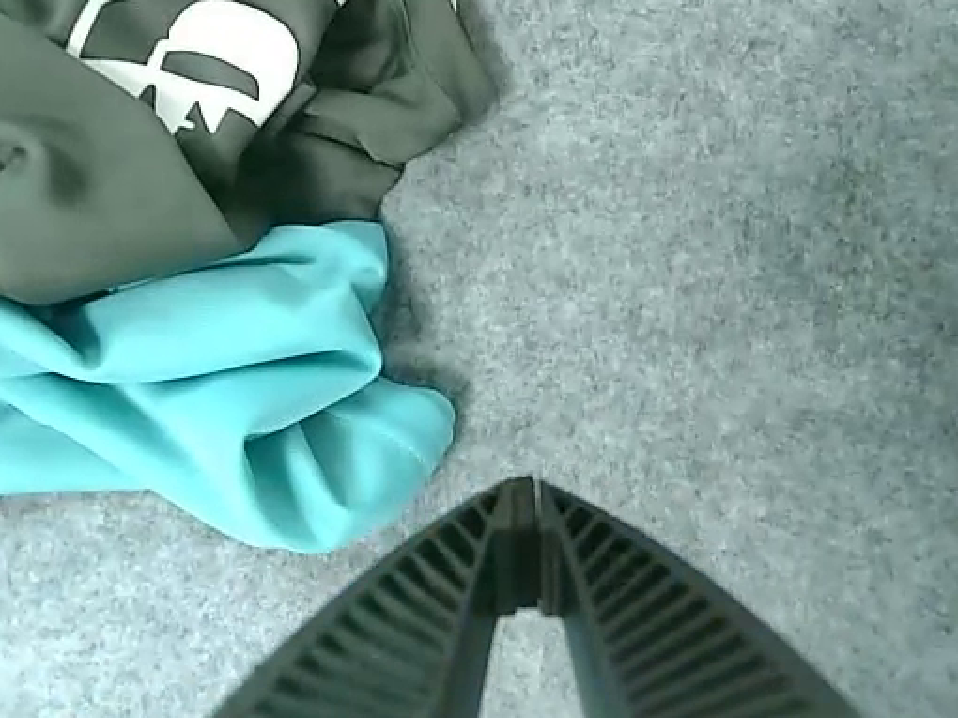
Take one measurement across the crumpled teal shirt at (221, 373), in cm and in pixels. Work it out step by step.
Physical span ≈ 7.9 cm
Opposite edges: (221, 264), (221, 532)
Span in the image = 532 - 264 = 268 px
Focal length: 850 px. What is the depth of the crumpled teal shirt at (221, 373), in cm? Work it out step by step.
Depth = focal length · physical span / span in the image = 850 · 7.9 / 268 = 25.1 cm
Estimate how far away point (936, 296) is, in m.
0.272
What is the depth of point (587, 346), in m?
0.281
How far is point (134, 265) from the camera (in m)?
0.238
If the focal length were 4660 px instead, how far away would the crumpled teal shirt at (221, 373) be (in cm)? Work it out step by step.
Depth = focal length · physical span / span in the image = 4660 · 7.9 / 268 = 137.4 cm
